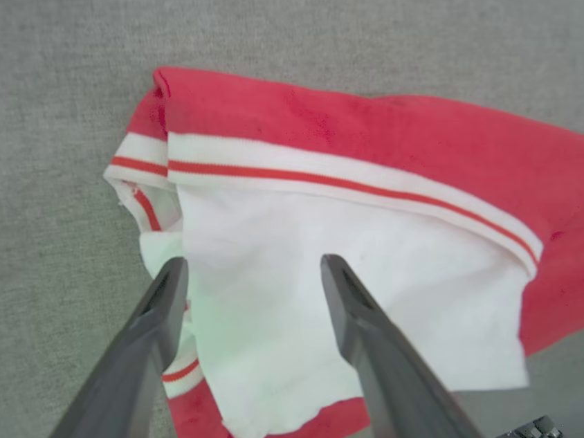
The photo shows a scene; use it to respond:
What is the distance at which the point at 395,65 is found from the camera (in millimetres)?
167

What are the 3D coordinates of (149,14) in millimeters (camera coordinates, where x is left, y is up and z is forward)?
(56, 81, 132)

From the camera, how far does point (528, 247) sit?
6.25 inches

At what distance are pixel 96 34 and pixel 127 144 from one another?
0.158ft

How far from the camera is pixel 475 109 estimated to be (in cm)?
15.7

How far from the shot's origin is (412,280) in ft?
0.491

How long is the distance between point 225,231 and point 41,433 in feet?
0.383

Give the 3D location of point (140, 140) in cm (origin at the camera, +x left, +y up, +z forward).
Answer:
(5.4, 2.8, 11.8)

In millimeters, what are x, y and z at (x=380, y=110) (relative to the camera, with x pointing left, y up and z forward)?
(-35, 44, 142)

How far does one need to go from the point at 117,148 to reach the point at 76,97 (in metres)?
0.024

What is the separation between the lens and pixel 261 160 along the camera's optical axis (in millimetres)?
122

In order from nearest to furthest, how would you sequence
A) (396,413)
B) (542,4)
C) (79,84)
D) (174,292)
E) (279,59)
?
(396,413) < (174,292) < (79,84) < (279,59) < (542,4)

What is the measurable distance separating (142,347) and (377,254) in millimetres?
100

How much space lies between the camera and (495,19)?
18.7cm

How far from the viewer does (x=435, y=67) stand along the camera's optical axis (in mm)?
174

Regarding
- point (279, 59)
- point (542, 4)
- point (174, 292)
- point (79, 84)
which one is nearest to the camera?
point (174, 292)

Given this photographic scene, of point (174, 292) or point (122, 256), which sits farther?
point (122, 256)

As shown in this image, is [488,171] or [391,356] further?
[488,171]

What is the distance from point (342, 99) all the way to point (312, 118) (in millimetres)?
16

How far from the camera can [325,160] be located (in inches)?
5.18

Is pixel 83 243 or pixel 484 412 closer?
pixel 83 243

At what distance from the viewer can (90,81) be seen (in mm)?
125

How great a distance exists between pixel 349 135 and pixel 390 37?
65mm
